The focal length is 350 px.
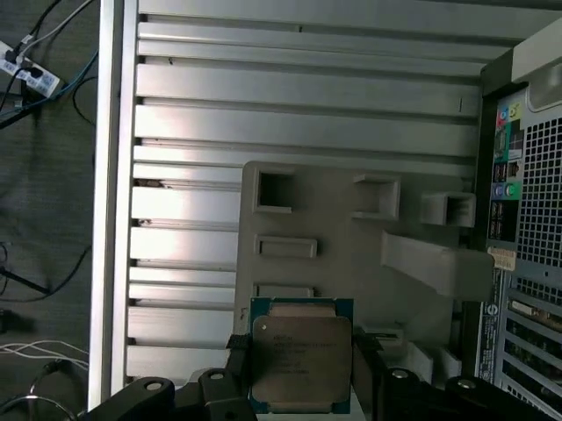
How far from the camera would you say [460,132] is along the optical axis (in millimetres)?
345

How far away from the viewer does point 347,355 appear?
14.4cm

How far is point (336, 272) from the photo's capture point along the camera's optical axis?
1.117 ft

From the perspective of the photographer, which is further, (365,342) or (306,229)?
(306,229)

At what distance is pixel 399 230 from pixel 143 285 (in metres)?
0.259

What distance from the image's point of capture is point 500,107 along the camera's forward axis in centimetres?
32.1

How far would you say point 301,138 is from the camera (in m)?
0.341

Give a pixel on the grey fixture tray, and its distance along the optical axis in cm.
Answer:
[352, 253], 34.0 cm

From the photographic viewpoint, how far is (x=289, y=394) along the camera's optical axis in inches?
5.66

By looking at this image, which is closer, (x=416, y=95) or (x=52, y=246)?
(x=416, y=95)

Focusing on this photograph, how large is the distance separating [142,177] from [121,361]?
0.185 meters

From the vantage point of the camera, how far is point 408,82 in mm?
342

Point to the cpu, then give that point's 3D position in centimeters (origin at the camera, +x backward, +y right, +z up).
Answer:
[302,350], at (-14.3, 0.9, -5.6)

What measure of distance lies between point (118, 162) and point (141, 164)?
0.082ft

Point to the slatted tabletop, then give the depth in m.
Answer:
(307, 115), 0.340 m

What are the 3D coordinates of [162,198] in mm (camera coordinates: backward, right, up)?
(-340, -116, 16)

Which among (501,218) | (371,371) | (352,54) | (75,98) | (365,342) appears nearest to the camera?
(371,371)

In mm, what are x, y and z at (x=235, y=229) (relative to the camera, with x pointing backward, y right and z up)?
(-342, -44, -14)

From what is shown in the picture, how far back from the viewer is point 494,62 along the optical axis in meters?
0.311

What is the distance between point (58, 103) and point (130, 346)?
1085 millimetres
